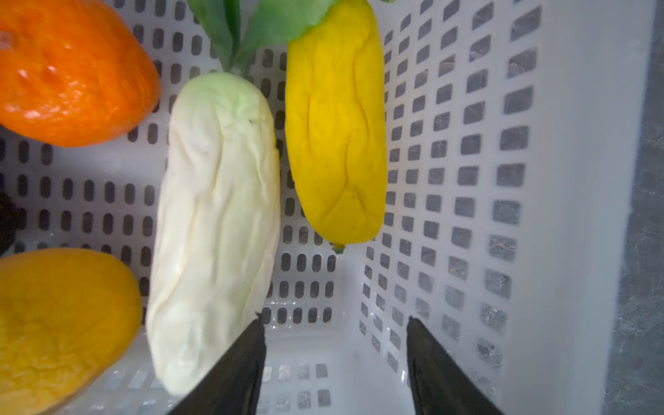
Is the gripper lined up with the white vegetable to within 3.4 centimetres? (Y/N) N
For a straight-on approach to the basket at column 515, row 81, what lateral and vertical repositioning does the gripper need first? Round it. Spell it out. Right six centimetres, up nine centimetres
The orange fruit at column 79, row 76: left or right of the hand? Left
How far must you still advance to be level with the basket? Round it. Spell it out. Two centimetres
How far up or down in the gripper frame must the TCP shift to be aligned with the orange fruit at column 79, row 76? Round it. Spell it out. Up nine centimetres
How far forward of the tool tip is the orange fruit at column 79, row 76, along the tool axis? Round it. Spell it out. Five centimetres
